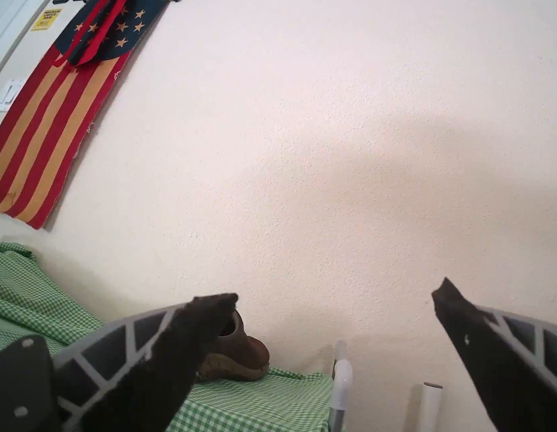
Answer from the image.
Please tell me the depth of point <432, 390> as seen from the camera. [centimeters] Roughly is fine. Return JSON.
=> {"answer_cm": 45}
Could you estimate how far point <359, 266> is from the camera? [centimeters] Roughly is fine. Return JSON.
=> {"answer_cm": 57}
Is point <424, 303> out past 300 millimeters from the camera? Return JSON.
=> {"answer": true}
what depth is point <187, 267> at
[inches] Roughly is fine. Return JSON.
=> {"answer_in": 25}
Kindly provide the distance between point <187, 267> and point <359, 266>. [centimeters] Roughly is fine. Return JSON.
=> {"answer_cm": 33}
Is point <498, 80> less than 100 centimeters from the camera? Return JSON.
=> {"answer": true}
